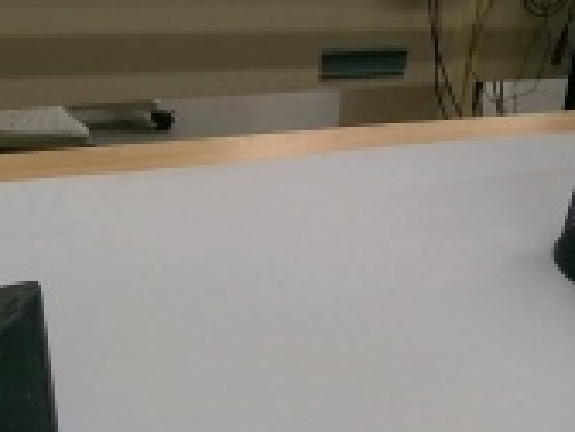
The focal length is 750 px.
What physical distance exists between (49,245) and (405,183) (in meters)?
0.20

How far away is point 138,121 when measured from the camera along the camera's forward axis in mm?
2228

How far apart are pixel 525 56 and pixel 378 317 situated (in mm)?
1619

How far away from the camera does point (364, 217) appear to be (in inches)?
15.31

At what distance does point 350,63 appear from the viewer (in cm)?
162.7

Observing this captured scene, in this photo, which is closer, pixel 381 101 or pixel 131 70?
pixel 131 70

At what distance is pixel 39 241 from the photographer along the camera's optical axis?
346 millimetres

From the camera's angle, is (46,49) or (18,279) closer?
(18,279)

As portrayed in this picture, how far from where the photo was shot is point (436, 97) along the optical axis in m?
1.74

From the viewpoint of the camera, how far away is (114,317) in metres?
0.29

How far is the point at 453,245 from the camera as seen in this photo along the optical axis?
14.46 inches

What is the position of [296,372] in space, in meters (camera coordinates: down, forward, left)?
(0.057, 0.268, -0.003)

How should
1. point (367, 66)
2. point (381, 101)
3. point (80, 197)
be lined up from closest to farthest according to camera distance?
point (80, 197) → point (367, 66) → point (381, 101)

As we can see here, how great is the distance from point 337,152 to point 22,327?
1.302 feet

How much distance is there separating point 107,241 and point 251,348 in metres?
0.10

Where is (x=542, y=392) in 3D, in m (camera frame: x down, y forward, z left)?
(0.064, 0.264, -0.093)

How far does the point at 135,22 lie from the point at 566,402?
1299 mm

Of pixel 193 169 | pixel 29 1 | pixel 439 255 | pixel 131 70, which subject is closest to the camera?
pixel 439 255

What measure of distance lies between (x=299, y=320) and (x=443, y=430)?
7.9 cm

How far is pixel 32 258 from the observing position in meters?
0.33

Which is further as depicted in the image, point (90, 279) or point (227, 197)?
point (227, 197)

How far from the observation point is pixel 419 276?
0.34 m

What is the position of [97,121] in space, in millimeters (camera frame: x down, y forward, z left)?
(-269, 2197, 545)
